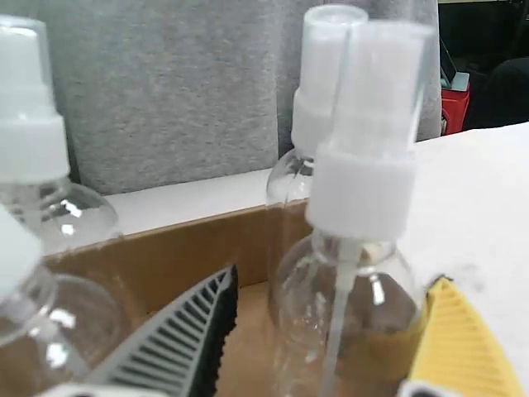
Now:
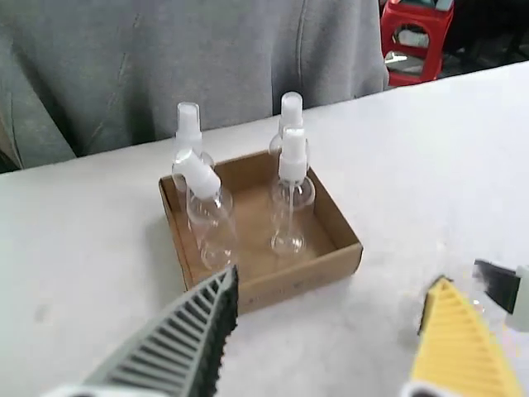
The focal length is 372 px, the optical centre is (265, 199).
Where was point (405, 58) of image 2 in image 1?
hidden
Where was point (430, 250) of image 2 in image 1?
out of view
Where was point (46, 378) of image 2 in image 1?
out of view
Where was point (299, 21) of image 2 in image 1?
hidden
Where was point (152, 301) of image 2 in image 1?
out of view
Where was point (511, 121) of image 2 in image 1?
out of view
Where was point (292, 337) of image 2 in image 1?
out of view
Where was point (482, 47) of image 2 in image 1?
hidden
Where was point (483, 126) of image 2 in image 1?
out of view
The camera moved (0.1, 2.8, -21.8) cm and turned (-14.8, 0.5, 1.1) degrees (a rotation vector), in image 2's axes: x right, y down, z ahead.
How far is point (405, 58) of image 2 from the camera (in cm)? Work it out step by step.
In image 1: hidden, so can't triangulate
Depth by eye: about 160.0 cm
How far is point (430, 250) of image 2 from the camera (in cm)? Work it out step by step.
In image 1: out of view, so can't triangulate
Depth by eye: about 36.4 cm
